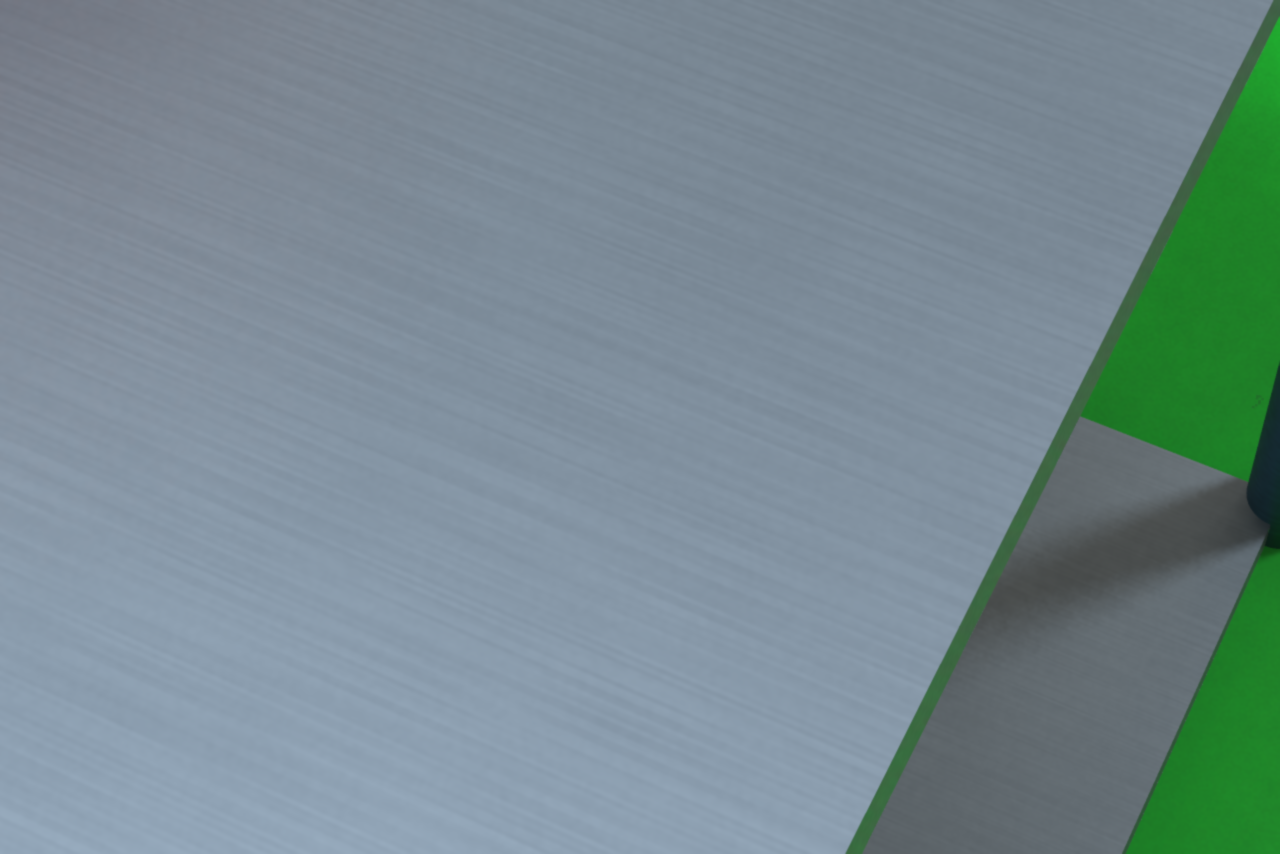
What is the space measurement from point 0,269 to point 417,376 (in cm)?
3.8

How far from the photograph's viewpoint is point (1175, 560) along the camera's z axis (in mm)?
518

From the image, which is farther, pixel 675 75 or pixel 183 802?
pixel 675 75

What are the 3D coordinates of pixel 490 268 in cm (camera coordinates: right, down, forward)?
(-1.3, -1.3, 26.3)

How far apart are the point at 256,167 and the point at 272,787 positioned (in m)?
0.060

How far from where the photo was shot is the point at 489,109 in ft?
0.893

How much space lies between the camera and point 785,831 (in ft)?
0.771

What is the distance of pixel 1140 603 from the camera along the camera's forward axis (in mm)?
514

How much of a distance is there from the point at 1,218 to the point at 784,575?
7.6 centimetres

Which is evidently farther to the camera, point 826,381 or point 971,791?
point 971,791

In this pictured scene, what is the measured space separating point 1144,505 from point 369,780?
0.305 meters

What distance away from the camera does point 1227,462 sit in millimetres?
536

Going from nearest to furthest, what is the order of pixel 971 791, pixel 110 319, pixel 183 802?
1. pixel 183 802
2. pixel 110 319
3. pixel 971 791

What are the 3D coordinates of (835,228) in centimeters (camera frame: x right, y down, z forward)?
(1.7, -1.7, 26.4)

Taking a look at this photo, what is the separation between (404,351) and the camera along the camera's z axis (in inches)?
10.20

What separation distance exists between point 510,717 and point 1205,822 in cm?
28.2

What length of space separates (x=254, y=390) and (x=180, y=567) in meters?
0.017

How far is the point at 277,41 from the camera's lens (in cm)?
27.7

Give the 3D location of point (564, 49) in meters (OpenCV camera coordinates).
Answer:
(-0.007, -0.034, 0.276)

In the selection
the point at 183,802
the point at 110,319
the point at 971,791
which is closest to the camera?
the point at 183,802

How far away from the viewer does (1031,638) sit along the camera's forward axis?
1.676ft

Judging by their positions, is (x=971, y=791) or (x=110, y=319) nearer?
(x=110, y=319)

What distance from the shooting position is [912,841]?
49.3 centimetres
